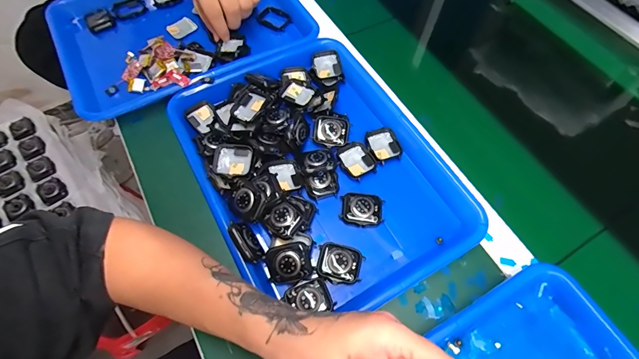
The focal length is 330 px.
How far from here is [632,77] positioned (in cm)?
58.1

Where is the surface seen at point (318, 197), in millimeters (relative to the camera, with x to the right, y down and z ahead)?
(-1, 20, 376)

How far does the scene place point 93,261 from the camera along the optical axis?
28.6 centimetres

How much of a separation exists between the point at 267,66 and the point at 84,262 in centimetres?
30.2

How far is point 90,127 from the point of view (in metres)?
1.253

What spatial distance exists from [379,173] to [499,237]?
0.485 feet

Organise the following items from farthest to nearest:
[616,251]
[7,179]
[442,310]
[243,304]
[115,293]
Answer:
[7,179], [616,251], [442,310], [115,293], [243,304]

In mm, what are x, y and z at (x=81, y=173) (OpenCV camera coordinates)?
(-404, -10, 567)

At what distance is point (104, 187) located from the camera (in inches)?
23.94

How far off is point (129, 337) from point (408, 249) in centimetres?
82.4

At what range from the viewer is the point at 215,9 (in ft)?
1.409

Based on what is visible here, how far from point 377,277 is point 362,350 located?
14.3 centimetres

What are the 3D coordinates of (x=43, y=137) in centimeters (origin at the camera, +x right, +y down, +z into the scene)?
(-48.8, -7.5, 59.2)

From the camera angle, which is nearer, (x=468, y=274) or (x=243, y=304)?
(x=243, y=304)

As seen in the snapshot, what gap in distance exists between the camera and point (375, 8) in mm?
765

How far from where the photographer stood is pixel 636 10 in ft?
1.780

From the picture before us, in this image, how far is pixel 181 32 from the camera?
1.596ft

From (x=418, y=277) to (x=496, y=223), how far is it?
0.417 feet

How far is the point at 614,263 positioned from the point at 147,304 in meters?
0.533

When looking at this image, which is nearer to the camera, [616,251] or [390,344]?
[390,344]

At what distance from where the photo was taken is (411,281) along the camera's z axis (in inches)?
12.57

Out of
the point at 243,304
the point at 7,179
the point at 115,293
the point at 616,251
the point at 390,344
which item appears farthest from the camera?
the point at 7,179

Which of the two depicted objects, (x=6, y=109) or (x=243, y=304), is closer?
(x=243, y=304)
